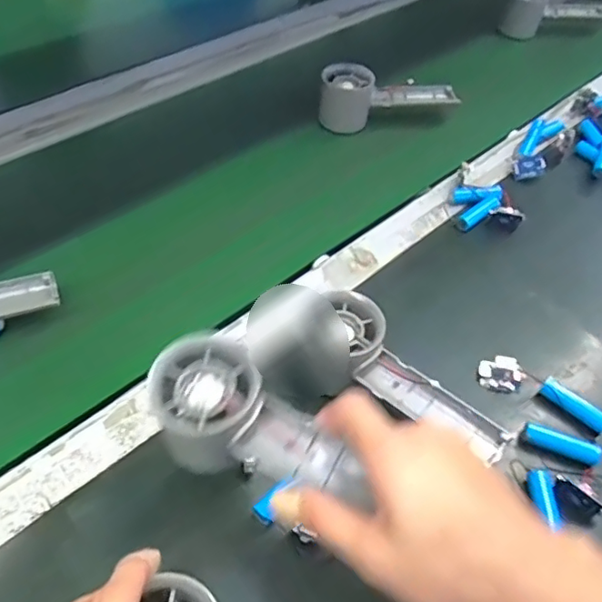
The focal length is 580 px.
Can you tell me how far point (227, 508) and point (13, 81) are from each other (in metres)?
1.027

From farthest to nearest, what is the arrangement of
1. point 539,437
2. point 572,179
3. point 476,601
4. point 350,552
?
point 572,179 → point 539,437 → point 350,552 → point 476,601

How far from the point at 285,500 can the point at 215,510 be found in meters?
0.090

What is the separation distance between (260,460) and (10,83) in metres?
1.059

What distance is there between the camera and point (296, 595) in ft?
1.113

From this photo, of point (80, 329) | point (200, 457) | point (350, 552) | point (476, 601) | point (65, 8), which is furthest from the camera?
point (65, 8)

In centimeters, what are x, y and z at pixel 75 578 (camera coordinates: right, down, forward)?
(-13.3, 16.4, 34.0)

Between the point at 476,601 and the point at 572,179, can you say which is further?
the point at 572,179

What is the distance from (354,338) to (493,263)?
18.2cm

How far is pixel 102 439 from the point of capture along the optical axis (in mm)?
386

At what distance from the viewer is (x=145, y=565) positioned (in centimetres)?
27.1

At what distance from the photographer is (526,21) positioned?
0.798 m

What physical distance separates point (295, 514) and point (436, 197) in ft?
1.212

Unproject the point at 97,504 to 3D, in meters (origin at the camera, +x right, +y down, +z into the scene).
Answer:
(-0.127, 0.127, 0.360)

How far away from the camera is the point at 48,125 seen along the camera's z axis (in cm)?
61.6

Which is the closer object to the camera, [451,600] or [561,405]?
[451,600]

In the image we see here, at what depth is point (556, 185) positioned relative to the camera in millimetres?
591

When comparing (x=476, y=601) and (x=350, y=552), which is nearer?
(x=476, y=601)

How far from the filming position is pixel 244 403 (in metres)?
0.300

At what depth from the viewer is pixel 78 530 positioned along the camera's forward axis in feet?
1.152

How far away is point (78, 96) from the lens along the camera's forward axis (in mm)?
647

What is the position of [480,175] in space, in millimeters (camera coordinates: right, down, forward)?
(186, -130, 595)

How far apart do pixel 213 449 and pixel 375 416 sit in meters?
0.096
